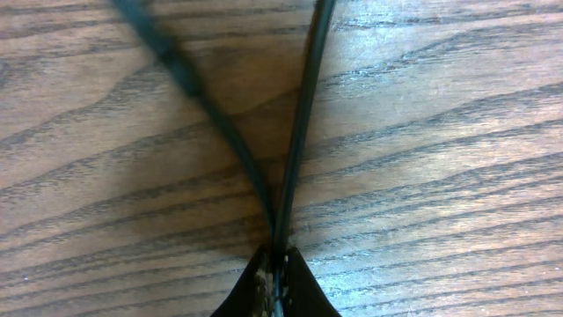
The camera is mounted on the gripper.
**How far into the scene is the spot at pixel (279, 173), counting from the camera?**
88 mm

**At what distance from the camera does the spot at pixel (376, 190) appear?**
90 mm

**Give me the depth of the spot at pixel (360, 235).**
94 mm

**Estimate the distance from the camera to the spot at pixel (538, 262).**
96 mm

